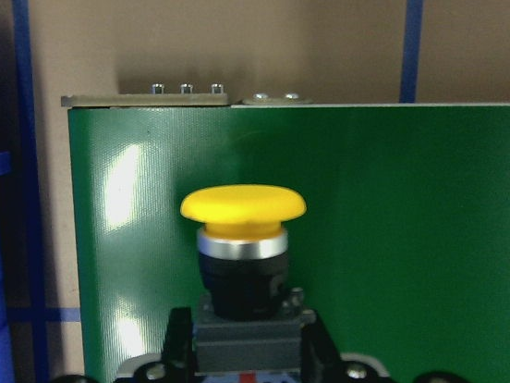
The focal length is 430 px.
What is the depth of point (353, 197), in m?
0.210
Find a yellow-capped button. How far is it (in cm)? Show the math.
Location: (248, 212)
Opposite edges: (181, 212), (304, 212)
Size in pixels = 304 - 181 = 123 px
Real size: about 4.2 cm
Distance from the camera = focal length * real size / size in pixels = 430 * 4.2 / 123 = 14.7 cm
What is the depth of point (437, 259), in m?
0.214
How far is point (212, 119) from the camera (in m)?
0.204
